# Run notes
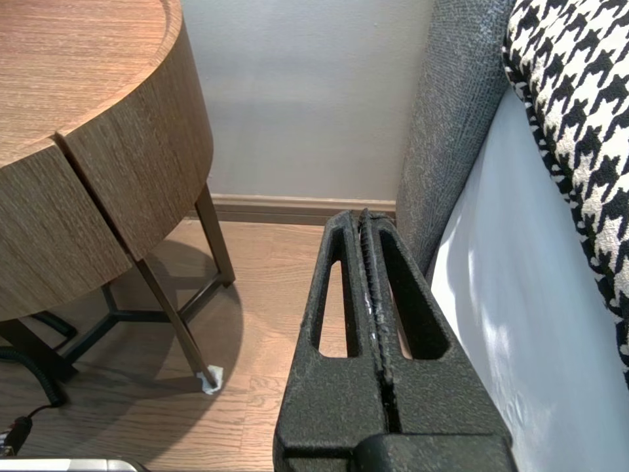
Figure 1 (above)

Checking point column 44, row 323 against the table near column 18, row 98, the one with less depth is the table near column 18, row 98.
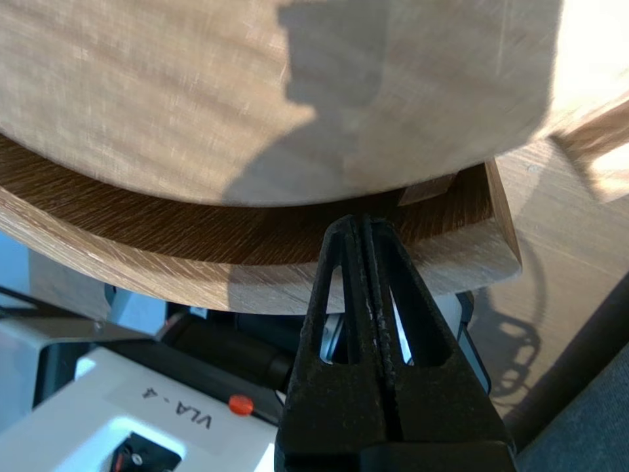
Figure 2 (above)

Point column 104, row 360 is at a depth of 36.4 cm.
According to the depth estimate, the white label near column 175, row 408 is 34.1 cm from the camera.
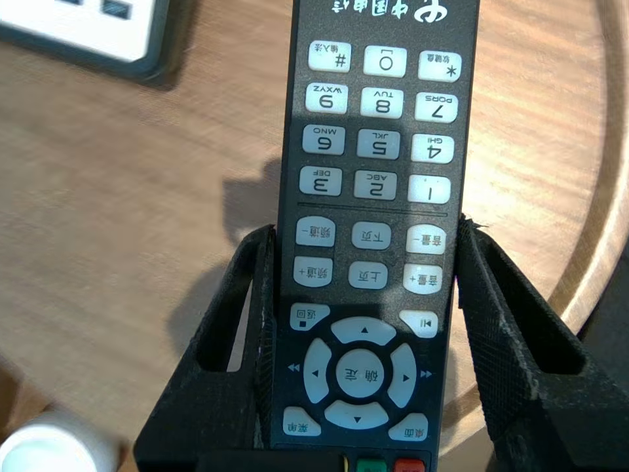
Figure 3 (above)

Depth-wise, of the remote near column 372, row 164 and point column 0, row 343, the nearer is the remote near column 372, row 164.
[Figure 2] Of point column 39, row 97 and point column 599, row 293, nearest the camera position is point column 39, row 97.
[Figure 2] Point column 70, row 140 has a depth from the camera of 15.8 cm.
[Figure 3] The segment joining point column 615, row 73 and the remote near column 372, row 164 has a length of 17.4 cm.
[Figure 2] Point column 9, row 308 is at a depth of 38.9 cm.
